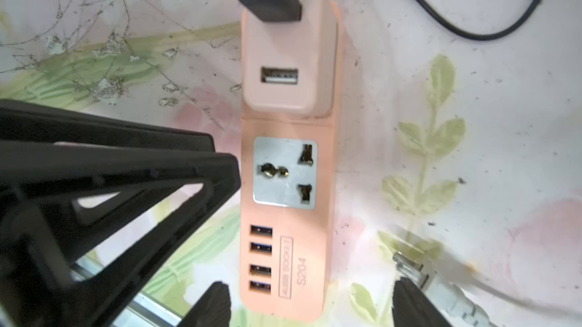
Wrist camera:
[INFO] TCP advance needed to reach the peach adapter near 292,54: 2.3 cm
